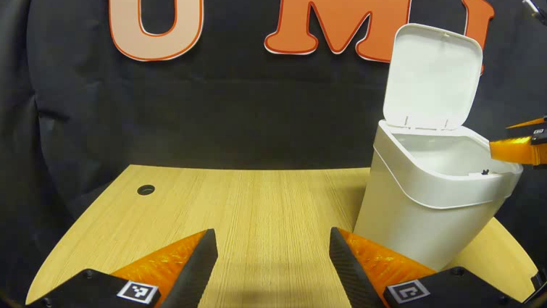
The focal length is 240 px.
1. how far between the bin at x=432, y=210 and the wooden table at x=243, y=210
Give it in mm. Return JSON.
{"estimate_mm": 420}
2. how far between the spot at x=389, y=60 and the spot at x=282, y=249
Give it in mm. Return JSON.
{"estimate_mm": 548}
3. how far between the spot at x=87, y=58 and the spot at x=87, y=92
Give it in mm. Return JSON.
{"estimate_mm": 110}
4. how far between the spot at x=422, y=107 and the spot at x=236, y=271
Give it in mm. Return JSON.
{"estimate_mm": 475}
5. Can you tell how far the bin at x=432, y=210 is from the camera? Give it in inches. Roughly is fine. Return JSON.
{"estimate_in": 9}
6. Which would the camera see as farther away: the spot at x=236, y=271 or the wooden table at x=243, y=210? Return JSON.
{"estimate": "wooden table at x=243, y=210"}
